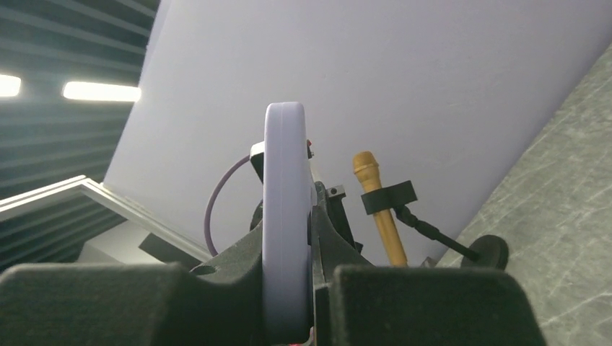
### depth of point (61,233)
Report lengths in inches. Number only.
117.1

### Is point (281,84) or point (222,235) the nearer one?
point (281,84)

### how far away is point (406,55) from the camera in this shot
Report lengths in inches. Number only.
27.0

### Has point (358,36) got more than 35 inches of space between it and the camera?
no

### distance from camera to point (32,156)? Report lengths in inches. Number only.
92.2

